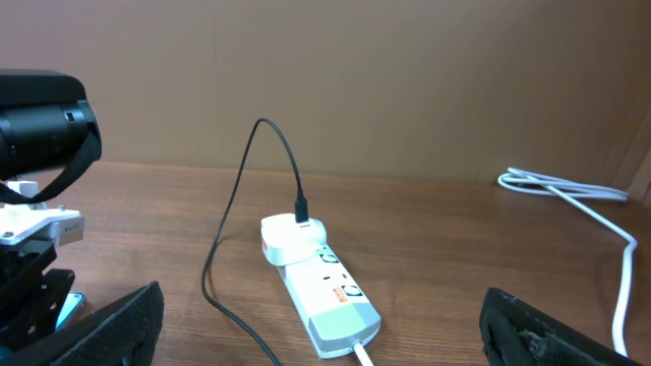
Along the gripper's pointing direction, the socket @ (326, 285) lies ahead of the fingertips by 0.19 metres.
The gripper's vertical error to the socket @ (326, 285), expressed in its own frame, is 0.16 metres down.
